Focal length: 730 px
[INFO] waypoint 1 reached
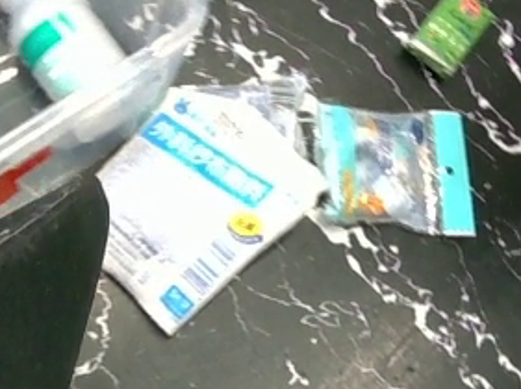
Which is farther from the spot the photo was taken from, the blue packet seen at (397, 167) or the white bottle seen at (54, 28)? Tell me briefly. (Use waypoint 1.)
The blue packet, I'd say.

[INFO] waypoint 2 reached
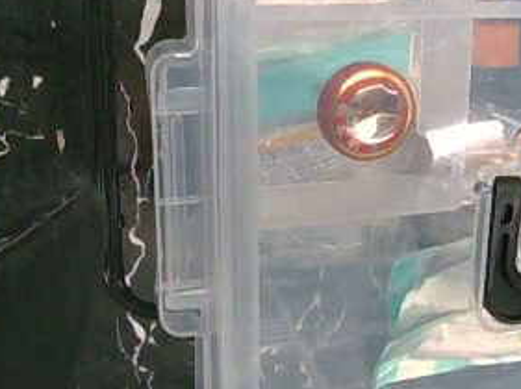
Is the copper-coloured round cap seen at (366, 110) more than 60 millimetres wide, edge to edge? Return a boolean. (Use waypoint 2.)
false

